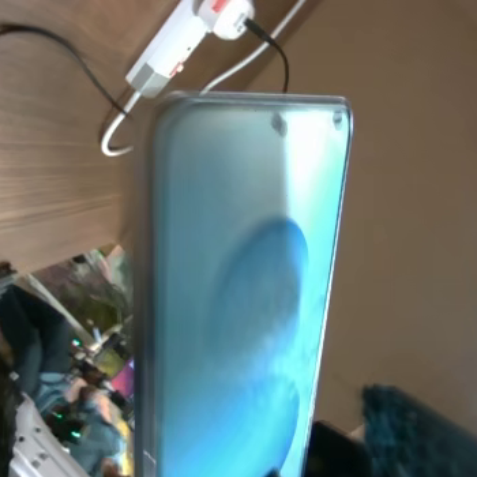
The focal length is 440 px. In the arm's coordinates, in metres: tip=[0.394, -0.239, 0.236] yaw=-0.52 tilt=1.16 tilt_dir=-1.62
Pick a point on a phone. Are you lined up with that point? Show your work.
Phone: at (243, 169)
Where the gripper would land, going straight down: left of the image
Gap right in the image ≈ 0.039 m
Gap up in the image ≈ 0.019 m
Image right, in the arm's axes = (cos(yaw), sin(yaw)) = (cos(-0.52), sin(-0.52)) = (0.868, -0.497)
Image up, in the arm's axes = (-sin(yaw), cos(yaw)) = (0.497, 0.868)
Move = gap right * image right + gap up * image up = 0.039 * (0.868, -0.497) + 0.019 * (0.497, 0.868) = (0.043, -0.003) m
New position = tip + move = (0.394, -0.239) + (0.043, -0.003) = (0.437, -0.242) m
Length of the move = sqrt(0.043^2 + (-0.003)^2) = 0.043 m
Lined up (within 0.02 m)? 0.043 >= 0.02, so no
